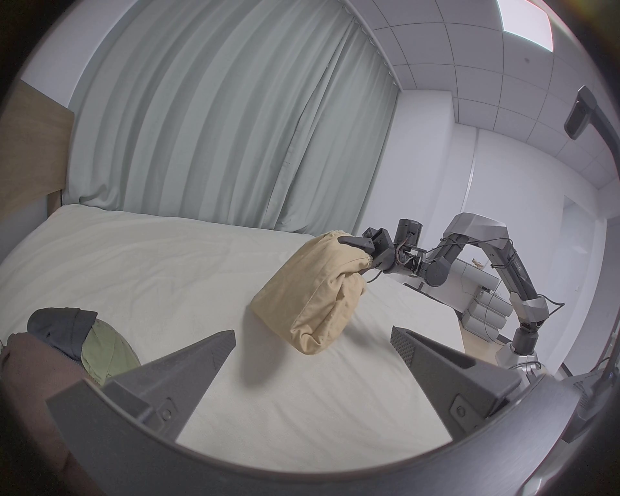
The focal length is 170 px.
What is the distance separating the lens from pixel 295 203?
144.6 cm

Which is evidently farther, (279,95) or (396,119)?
(396,119)

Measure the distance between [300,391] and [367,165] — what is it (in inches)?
86.49

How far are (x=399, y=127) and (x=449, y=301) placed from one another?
8.525 feet

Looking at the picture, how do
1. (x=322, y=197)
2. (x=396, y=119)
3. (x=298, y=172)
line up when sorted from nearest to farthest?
(x=298, y=172)
(x=322, y=197)
(x=396, y=119)

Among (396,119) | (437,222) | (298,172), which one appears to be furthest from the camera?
(437,222)

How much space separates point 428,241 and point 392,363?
2454 mm

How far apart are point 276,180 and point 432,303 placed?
4.518 ft

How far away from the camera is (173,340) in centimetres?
22.2

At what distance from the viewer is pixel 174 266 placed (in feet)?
1.369

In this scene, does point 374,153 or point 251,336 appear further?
point 374,153

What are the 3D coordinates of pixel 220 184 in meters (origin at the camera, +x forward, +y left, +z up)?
(0.976, 0.585, 0.419)

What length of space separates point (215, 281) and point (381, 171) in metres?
2.278

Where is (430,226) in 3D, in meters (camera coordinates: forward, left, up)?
(2.166, -1.812, 0.331)

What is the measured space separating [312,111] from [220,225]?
1106 millimetres

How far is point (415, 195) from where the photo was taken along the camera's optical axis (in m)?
1.785

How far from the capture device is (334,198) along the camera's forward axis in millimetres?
1744

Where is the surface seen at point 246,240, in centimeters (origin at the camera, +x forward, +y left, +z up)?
(90.2, 35.4, 4.8)

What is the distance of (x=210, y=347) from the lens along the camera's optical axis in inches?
2.57

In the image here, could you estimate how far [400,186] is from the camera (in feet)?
6.167

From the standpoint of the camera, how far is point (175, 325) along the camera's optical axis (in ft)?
0.825

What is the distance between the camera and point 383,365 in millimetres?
334
